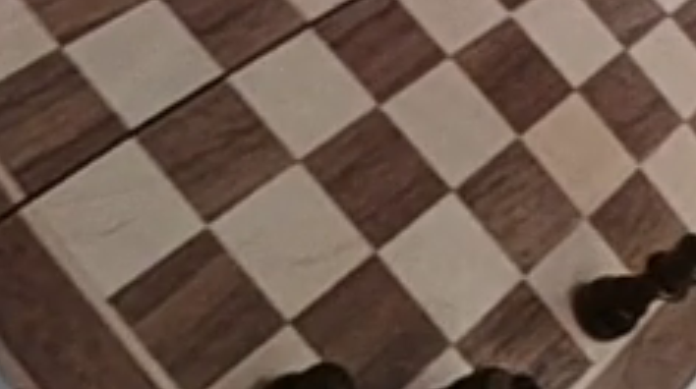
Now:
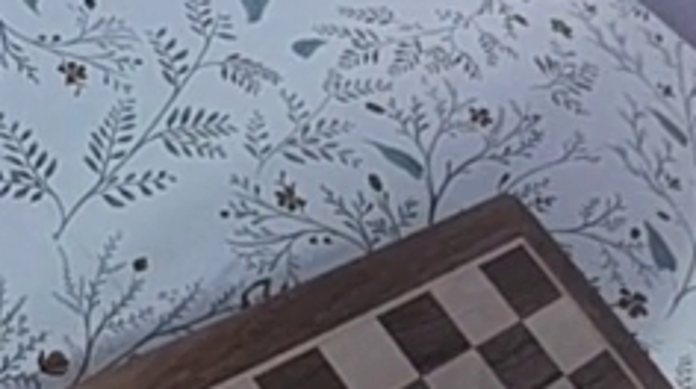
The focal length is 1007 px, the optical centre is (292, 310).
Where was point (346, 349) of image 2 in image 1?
out of view
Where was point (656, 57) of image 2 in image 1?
out of view
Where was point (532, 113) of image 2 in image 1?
out of view
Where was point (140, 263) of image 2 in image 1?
out of view
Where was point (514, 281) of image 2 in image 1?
out of view
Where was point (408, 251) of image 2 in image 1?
out of view
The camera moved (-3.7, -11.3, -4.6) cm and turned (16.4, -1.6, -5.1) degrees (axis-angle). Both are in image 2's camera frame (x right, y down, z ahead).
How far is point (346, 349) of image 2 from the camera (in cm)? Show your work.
Same point in image 1: out of view, so can't triangulate
Depth ≈ 37.5 cm
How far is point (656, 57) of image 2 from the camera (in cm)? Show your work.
Same point in image 1: out of view, so can't triangulate
Depth ≈ 62.0 cm
